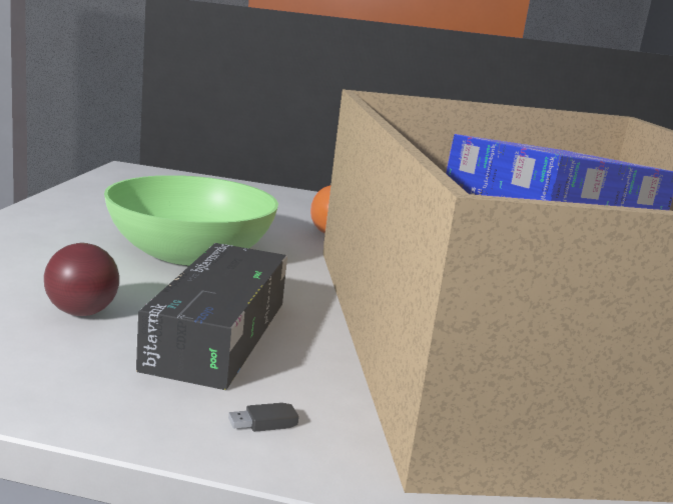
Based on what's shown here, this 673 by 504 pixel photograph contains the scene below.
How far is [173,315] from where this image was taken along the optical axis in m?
0.501

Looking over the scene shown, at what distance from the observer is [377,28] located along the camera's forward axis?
3.580 ft

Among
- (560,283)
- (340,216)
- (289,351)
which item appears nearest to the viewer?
(560,283)

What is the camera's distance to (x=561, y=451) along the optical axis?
0.432m

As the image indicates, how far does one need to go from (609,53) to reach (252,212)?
571mm

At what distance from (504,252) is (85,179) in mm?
714

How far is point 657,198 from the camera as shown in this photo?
0.607m

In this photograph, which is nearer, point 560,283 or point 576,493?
point 560,283

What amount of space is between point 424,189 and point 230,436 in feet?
0.610

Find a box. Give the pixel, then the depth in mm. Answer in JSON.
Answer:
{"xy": [210, 316], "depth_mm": 507}

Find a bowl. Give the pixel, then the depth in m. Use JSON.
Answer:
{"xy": [188, 206], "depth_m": 0.810}

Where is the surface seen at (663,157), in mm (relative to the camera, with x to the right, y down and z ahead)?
(301, -87, 724)

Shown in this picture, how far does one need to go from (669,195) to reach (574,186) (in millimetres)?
105

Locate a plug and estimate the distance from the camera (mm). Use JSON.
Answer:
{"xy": [265, 417], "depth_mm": 467}

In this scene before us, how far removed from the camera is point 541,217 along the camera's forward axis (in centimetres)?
38.4

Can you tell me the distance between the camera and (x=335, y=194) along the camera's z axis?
2.436ft

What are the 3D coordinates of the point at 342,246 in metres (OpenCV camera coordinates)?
(0.005, -0.005, 0.688)

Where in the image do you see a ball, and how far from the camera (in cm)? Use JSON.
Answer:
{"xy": [81, 279], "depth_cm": 55.8}

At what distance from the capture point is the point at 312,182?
1173 mm

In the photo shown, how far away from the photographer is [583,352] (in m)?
0.413

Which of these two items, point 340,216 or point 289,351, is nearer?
point 289,351
